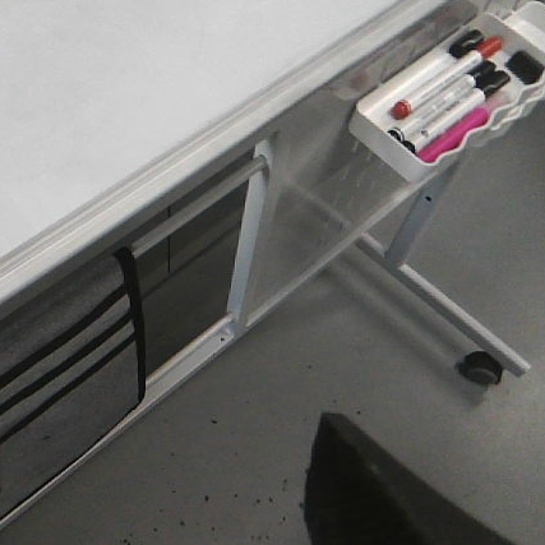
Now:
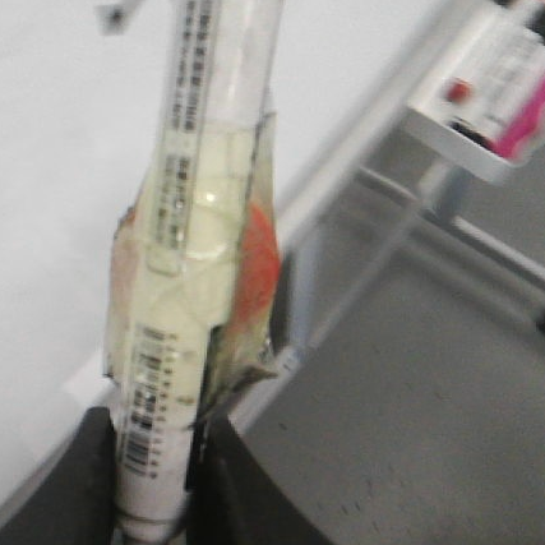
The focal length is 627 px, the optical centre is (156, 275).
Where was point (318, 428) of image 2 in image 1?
[247, 424]
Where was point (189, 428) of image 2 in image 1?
moved
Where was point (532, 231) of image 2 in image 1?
[467, 285]
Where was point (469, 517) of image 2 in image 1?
hidden
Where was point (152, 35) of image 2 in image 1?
out of view
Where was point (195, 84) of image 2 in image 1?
out of view
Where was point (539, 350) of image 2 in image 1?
[455, 389]
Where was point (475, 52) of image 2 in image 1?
[419, 81]
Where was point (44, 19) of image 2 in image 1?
out of view
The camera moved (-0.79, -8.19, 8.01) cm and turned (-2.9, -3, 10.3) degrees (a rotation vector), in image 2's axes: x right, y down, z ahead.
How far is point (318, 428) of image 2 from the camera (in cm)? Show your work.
In image 1: (247, 424)
Lens distortion: small
Without the rotation = (247, 424) rotated by (2.9, 3, -10.3) degrees = (302, 371)
Parallax in y = 371 - 428 = -57 px
Pixels from centre = 371 - 275 = 96 px
Depth = (focal length * move down - pixels from centre * move ahead) / parallax = (627 * (-8.19) - 96 * 8.01) / (-57) = (-5135.13 - 768.96) / (-57) = -5904.09 / (-57) = 103.6 cm
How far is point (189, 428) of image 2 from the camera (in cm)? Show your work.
In image 1: it moved, so can't triangulate
Estimated depth: about 9.5 cm
